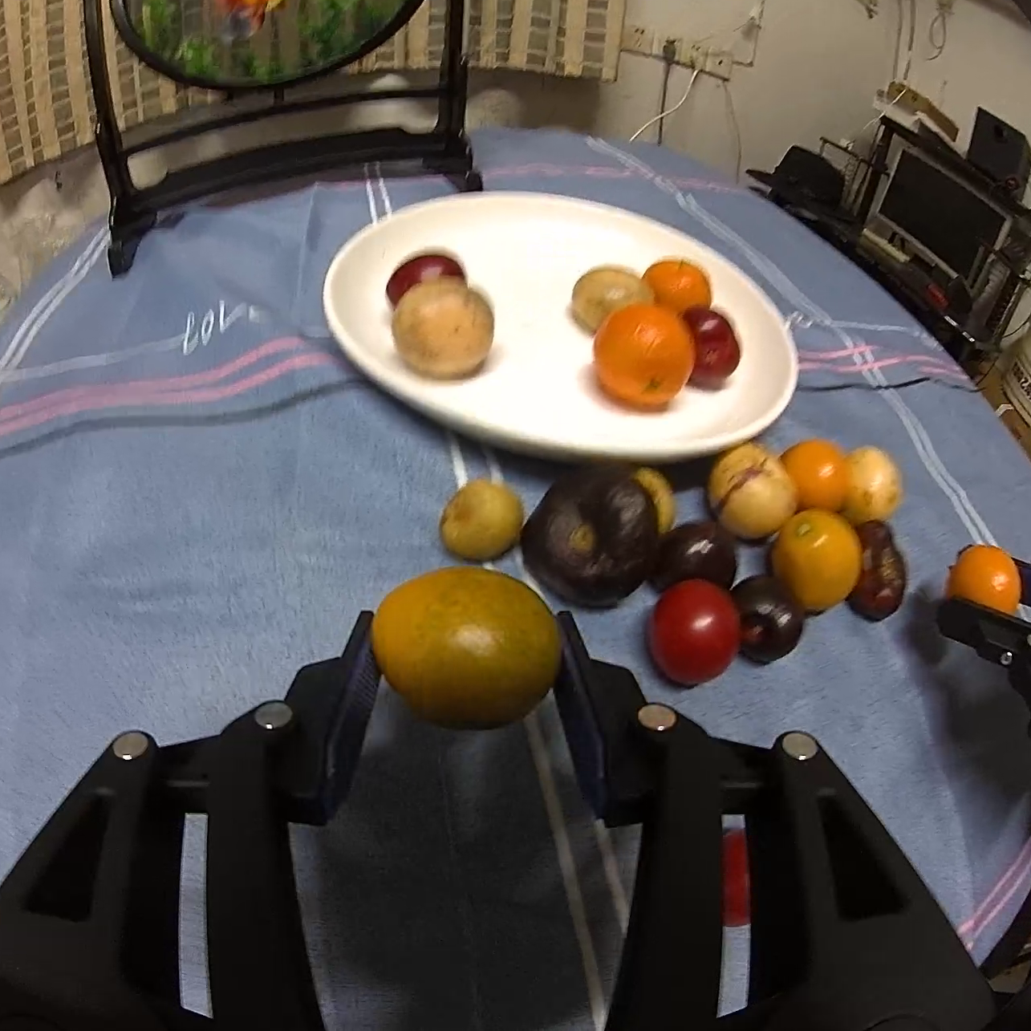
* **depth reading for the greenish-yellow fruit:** 4 inches
